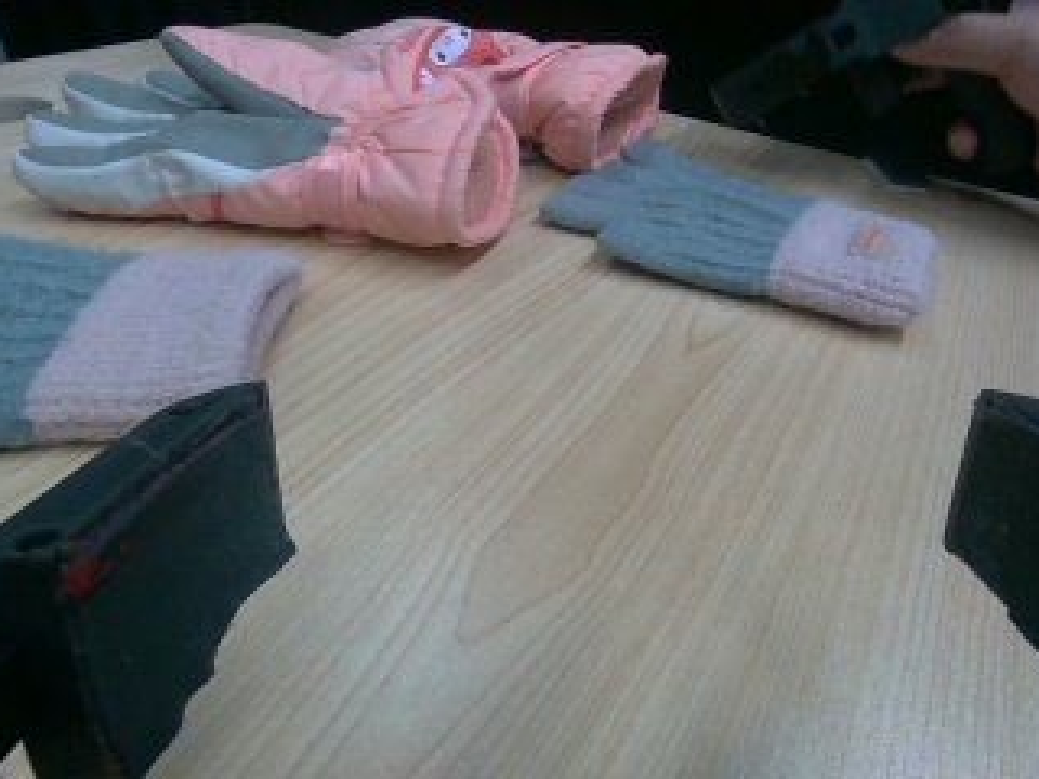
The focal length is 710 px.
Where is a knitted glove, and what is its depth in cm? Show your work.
Position in the image: (741, 238)
Edge pixels: (572, 181), (928, 294)
Size in pixels = sqrt((928 - 572)^2 + (294 - 181)^2) = 374 px
Physical size ≈ 15.4 cm
Depth = focal length * physical size / size in pixels = 710 * 15.4 / 374 = 29.2 cm
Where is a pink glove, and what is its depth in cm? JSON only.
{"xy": [576, 89], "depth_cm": 31.2}
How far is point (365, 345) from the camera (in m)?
0.220
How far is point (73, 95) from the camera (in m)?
0.307
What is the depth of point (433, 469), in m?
0.178
